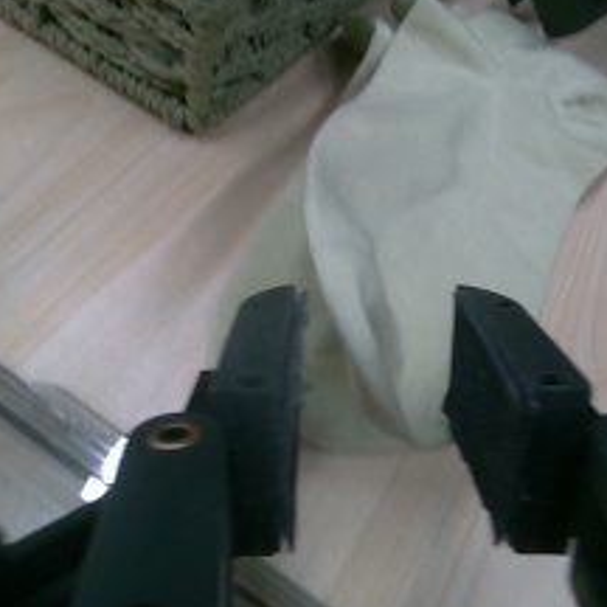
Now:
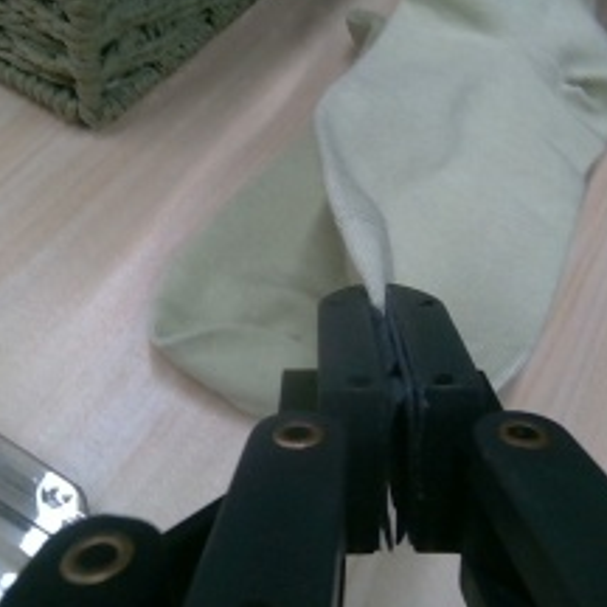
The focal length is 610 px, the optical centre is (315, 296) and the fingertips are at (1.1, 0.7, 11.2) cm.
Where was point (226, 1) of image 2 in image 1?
[324, 15]
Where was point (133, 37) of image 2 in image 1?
[241, 48]
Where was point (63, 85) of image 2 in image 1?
[172, 92]
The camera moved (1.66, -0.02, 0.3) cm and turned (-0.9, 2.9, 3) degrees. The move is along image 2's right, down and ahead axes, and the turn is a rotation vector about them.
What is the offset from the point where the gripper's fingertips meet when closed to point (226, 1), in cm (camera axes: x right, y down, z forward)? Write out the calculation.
Same point in image 1: (324, 15)
Lens distortion: small
With the camera's turn undone = (324, 15) rotated by (0.9, -2.9, -3) degrees = (278, 4)
Disparity in x = 278 - 226 = 52 px
Pixels from centre = 278 - 315 = -37 px
Depth = (focal length · move right - pixels from centre · move ahead) / disparity = (610 · 1.66 - (-37) · 0.3) / 52 = (1012.6 - (-11.1)) / 52 = 1023.7 / 52 = 19.7 cm
Right of the camera = (x - centre x) · depth / focal length = (226 - 315) · 19.7 / 610 = -2.9 cm
Down from the camera = (y - centre y) · depth / focal length = (1 - 296) · 19.7 / 610 = -9.5 cm
From the fingertips = (right, down, depth) - fingertips = (-2.9, -9.5, 19.7) - (1.1, 0.7, 11.2) = (-4.0, -10.2, 8.5) cm
Between the fingers? no
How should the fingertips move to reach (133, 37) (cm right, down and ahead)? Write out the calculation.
Same point in image 1: (241, 48)
Lens distortion: small
With the camera's turn undone = (241, 48) rotated by (0.9, -2.9, -3) degrees = (196, 40)
Disparity in x = 196 - 133 = 63 px
Pixels from centre = 196 - 315 = -119 px
Depth = (focal length · move right - pixels from centre · move ahead) / disparity = (610 · 1.66 - (-119) · 0.3) / 63 = (1012.6 - (-35.7)) / 63 = 1048.3 / 63 = 16.6 cm
Right of the camera = (x - centre x) · depth / focal length = (133 - 315) · 16.6 / 610 = -5.0 cm
Down from the camera = (y - centre y) · depth / focal length = (37 - 296) · 16.6 / 610 = -7.0 cm
From the fingertips = (right, down, depth) - fingertips = (-5.0, -7.0, 16.6) - (1.1, 0.7, 11.2) = (-6.1, -7.7, 5.4) cm
Between the fingers? no
